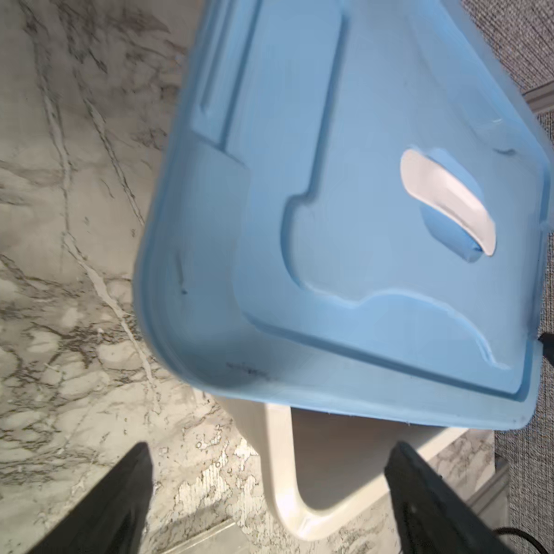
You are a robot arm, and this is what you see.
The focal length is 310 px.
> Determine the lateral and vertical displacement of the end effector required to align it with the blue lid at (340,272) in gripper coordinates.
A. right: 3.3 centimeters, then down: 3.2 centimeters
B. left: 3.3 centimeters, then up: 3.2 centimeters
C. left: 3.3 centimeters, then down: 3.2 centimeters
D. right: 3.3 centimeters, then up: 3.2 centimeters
D
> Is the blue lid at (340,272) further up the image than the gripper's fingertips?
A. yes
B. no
A
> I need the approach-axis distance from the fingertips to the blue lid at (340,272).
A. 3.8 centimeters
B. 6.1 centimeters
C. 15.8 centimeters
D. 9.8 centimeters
B
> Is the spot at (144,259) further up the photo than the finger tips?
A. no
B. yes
B
